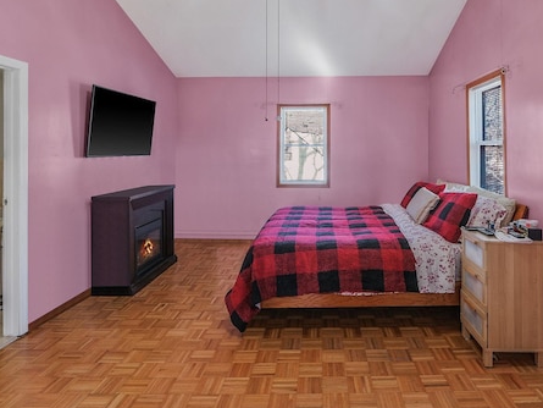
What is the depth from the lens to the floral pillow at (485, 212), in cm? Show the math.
Edges: (471, 212), (507, 212)
Actual span parallel to the image plane ≈ 26.5 cm
Apparent span = 507 - 471 = 36 px
Focal length ≈ 380 px
Distance from the camera = focal length · actual span / apparent span = 380 · 26.5 / 36 = 279.7 cm
